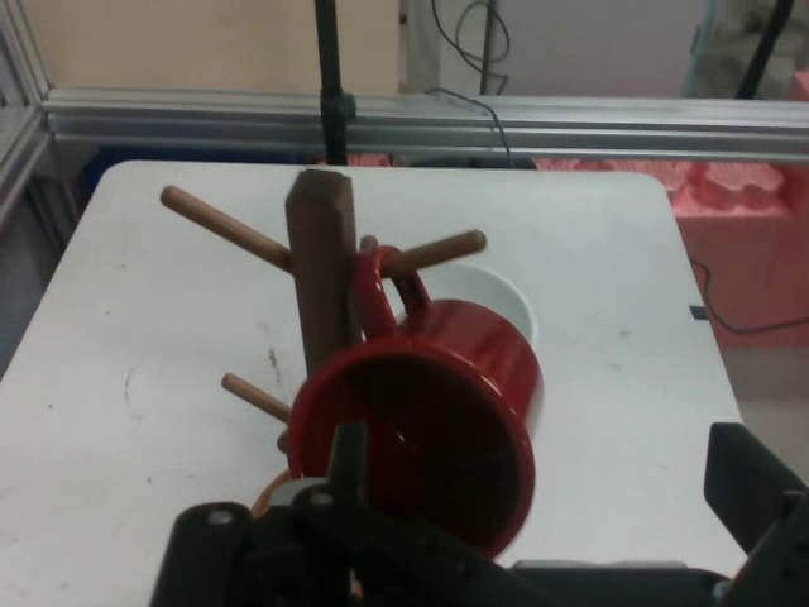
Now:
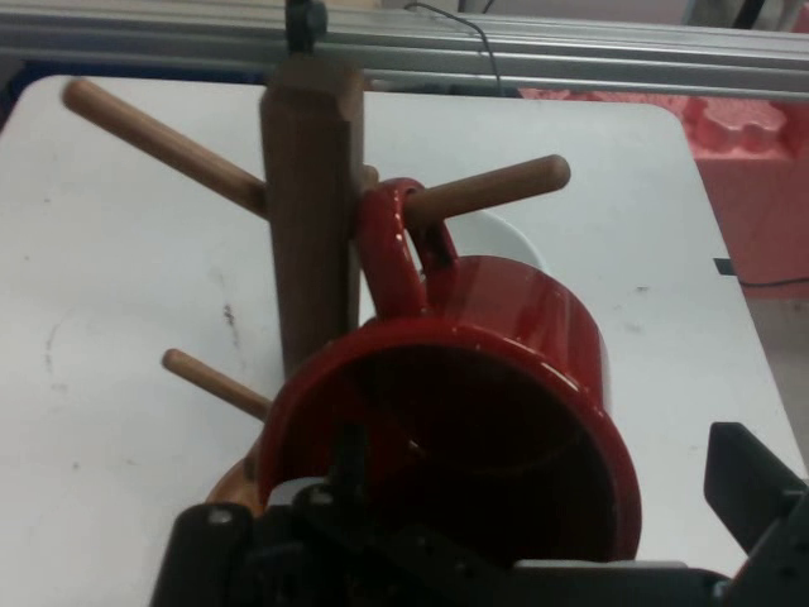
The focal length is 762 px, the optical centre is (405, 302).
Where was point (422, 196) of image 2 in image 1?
[398, 257]
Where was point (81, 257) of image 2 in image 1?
[152, 312]
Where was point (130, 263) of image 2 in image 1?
[192, 316]
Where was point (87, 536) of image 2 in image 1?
[158, 535]
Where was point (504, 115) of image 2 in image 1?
[509, 185]
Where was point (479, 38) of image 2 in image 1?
[491, 117]
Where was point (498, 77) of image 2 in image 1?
[508, 150]
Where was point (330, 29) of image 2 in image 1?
[359, 114]
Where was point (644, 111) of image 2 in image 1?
[632, 179]
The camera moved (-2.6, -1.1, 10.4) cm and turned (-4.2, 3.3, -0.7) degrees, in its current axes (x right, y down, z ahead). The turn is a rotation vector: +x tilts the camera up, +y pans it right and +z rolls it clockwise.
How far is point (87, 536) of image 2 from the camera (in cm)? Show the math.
In image 1: (158, 535)
Lens distortion: small
Without the rotation = (158, 535) rotated by (4.2, -3.3, 0.7) degrees = (111, 476)
Shift in y = 476 - 536 = -60 px
Pixels from centre = 476 - 302 = 174 px
Depth = (focal length × move down - pixels from centre × move ahead) / shift = (762 × (-1.1) - 174 × 10.4) / (-60) = (-838.2 - 1809.6) / (-60) = -2647.8 / (-60) = 44.1 cm
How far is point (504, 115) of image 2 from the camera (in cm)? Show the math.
In image 1: (509, 185)
Lens distortion: small
Without the rotation = (509, 185) rotated by (4.2, -3.3, 0.7) degrees = (467, 129)
Shift in x = 467 - 504 = -37 px
Pixels from centre = 467 - 405 = 62 px
Depth = (focal length × move right - pixels from centre × move ahead) / shift = (762 × (-2.6) - 62 × 10.4) / (-37) = (-1981.2 - 644.8) / (-37) = -2626 / (-37) = 71.0 cm
